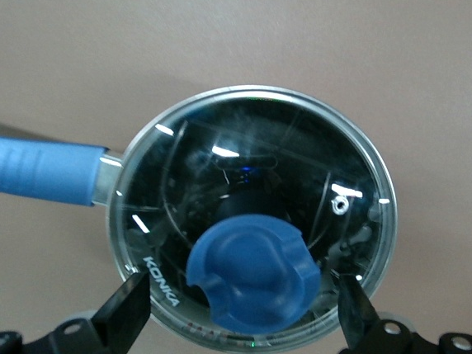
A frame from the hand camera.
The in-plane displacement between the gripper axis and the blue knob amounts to 0.004 m right and 0.012 m up.
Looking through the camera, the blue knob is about 0.147 m away.
